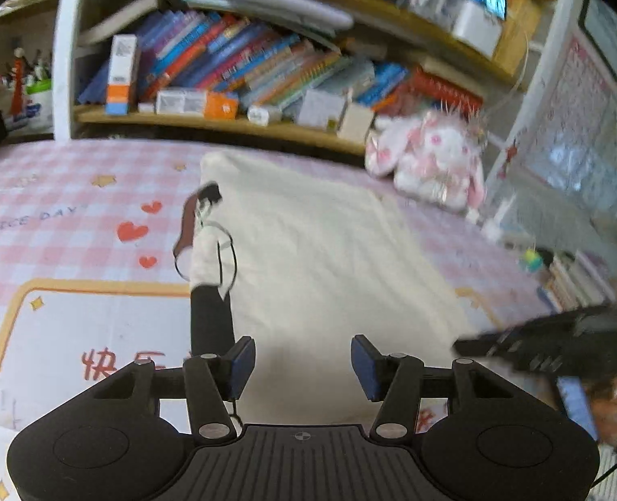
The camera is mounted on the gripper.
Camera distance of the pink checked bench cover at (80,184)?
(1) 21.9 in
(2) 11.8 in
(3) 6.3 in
(2)
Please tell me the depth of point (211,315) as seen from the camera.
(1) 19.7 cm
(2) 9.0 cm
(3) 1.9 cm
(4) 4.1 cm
(1)
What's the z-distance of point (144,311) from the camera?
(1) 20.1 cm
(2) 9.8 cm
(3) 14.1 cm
(1)
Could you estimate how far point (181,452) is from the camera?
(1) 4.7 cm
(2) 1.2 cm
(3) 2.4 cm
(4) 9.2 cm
(1)
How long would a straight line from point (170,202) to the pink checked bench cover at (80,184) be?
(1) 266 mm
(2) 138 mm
(2)
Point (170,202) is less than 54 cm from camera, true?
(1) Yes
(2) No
(1)
